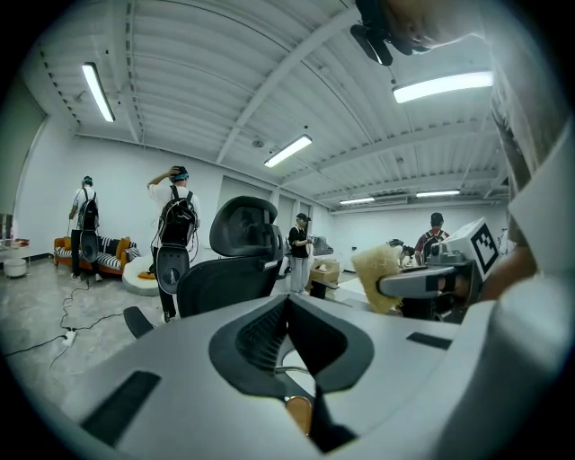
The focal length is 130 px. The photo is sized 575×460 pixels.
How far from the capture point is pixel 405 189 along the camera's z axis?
10.187ft

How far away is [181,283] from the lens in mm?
216

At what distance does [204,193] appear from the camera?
9.061ft

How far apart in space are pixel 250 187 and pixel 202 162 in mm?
1372

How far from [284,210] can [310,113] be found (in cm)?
296.1

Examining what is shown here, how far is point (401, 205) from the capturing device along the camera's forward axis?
3.428 metres

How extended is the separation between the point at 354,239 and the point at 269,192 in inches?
132.25

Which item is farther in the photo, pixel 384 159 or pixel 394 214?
pixel 394 214

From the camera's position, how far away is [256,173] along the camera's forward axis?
336.0 cm

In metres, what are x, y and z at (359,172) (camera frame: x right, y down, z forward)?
(1.790, -1.393, 2.908)

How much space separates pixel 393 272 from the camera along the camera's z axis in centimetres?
14.2

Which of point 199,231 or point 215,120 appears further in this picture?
point 199,231

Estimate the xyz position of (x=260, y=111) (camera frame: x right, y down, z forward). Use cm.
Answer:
(-38.1, -172.3, 159.5)

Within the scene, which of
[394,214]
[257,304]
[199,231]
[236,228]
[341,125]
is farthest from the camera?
[394,214]

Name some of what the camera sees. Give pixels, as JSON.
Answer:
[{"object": "knob", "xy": [299, 414]}]

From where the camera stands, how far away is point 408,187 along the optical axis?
104.30 inches

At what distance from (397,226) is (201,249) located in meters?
5.500

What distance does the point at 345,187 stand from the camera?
3.847m
